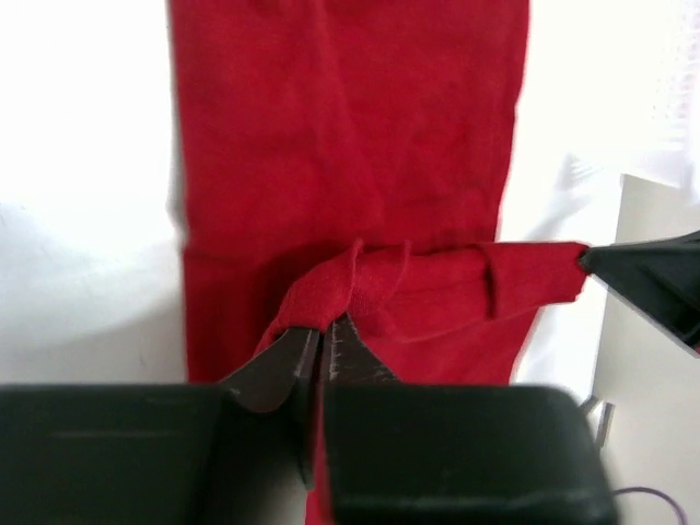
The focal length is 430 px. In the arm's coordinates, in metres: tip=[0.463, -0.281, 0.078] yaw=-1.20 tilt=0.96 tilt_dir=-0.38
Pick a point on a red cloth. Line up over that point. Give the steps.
Red cloth: pixel (346, 125)
Going straight down, the gripper lands at: (246, 285)
Offset right in the picture ≈ 0.054 m
Offset up in the picture ≈ 0.068 m
Picture right, in the arm's axes = (cos(yaw), sin(yaw)) = (cos(-1.20), sin(-1.20)) = (0.362, -0.932)
Picture up, in the arm's axes = (-sin(yaw), cos(yaw)) = (0.932, 0.362)
Move = offset right · picture right + offset up · picture up = 0.054 · (0.362, -0.932) + 0.068 · (0.932, 0.362) = (0.083, -0.026) m
Goal = tip + move = (0.463, -0.281) + (0.083, -0.026) = (0.546, -0.307) m
Distance to move = √(0.083² + (-0.026)²) = 0.087 m
Lined up to begin with (within 0.02 m)? 0.087 ≥ 0.02, so no
